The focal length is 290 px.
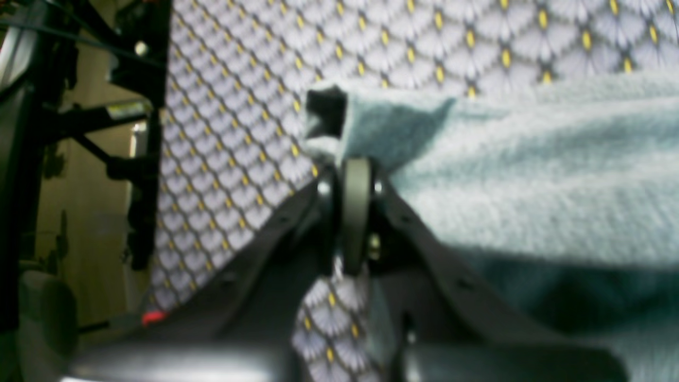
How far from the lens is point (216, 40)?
12.14 inches

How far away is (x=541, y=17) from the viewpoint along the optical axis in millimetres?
169

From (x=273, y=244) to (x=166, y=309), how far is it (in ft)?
0.94

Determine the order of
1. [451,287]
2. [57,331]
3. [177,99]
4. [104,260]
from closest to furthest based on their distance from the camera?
[451,287] < [177,99] < [57,331] < [104,260]

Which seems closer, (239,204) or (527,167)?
(527,167)

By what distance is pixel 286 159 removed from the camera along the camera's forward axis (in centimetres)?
24.4

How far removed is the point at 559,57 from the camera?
0.16 metres

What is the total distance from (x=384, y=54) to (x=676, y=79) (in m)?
0.16

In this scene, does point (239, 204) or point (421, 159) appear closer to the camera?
point (421, 159)

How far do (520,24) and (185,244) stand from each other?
0.33 m

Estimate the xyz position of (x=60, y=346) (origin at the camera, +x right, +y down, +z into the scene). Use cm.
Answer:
(-79.5, 42.7, 78.9)

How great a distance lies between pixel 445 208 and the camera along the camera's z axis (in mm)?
151

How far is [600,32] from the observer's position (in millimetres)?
154

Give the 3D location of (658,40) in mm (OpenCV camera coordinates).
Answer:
(160, -78, 142)

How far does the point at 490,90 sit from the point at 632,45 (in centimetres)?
6.9

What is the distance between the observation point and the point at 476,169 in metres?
0.15

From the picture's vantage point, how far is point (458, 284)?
0.06 m

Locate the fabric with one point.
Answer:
[531,185]
